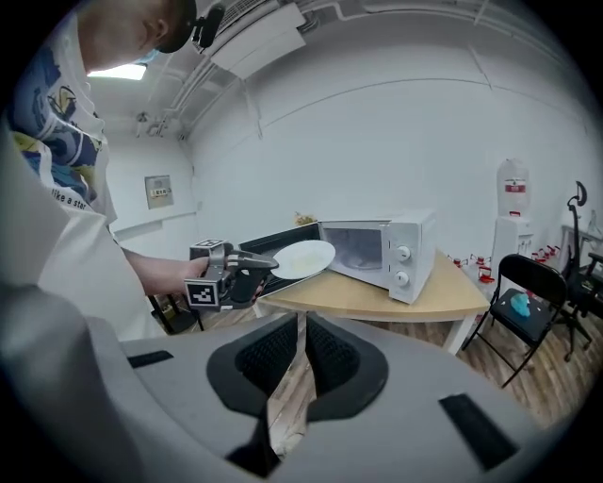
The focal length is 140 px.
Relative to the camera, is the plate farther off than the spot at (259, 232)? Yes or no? no
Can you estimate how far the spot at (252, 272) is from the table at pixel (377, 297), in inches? about 16.0 in
